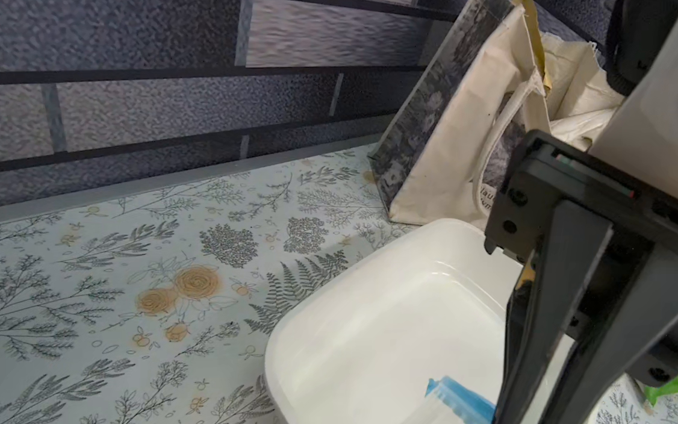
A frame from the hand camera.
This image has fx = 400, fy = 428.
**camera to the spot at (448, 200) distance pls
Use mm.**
About 605mm from the camera.

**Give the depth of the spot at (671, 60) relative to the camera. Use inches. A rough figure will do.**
Looks like 3in.

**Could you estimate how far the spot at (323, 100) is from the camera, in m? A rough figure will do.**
Close to 0.69m.

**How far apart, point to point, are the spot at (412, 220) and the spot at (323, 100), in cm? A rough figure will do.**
~23cm

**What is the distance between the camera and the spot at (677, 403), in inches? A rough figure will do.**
It's roughly 20in from the lens.

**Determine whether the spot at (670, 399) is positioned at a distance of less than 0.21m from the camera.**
No

